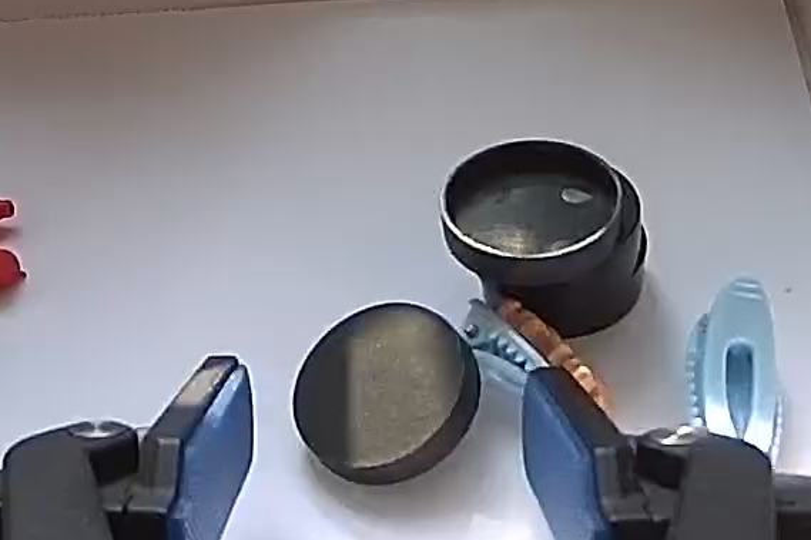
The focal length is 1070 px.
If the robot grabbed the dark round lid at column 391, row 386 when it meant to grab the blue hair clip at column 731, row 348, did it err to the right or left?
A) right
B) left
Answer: B)
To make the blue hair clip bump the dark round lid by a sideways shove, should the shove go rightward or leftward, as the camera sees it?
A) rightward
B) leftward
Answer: B)
